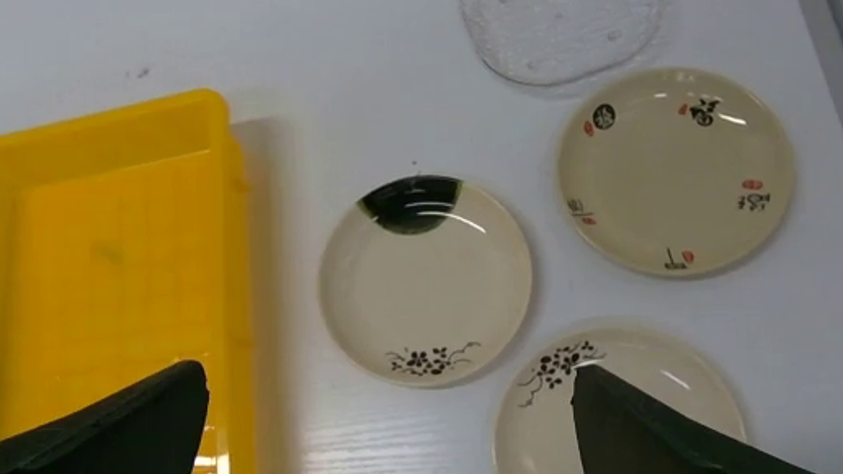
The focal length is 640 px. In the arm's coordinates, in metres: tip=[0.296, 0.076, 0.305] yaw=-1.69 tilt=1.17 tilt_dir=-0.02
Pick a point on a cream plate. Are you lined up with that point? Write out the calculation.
Cream plate: pixel (536, 448)
Going straight down, the gripper lands at: (506, 446)
Gap right in the image ≈ 0.020 m
Gap up in the image ≈ -0.002 m
Image right, in the arm's axes = (cos(yaw), sin(yaw)) = (cos(-1.69), sin(-1.69)) = (-0.119, -0.993)
Image up, in the arm's axes = (-sin(yaw), cos(yaw)) = (0.993, -0.119)
Move = gap right × image right + gap up × image up = 0.020 × (-0.119, -0.993) + (-0.002) × (0.993, -0.119) = (-0.004, -0.020) m
Goal = tip + move = (0.296, 0.076) + (-0.004, -0.020) = (0.292, 0.056) m
Length of the move = √((-0.004)² + (-0.020)²) = 0.02040 m
Lined up (within 0.02 m)? 0.02040 ≥ 0.02, so no
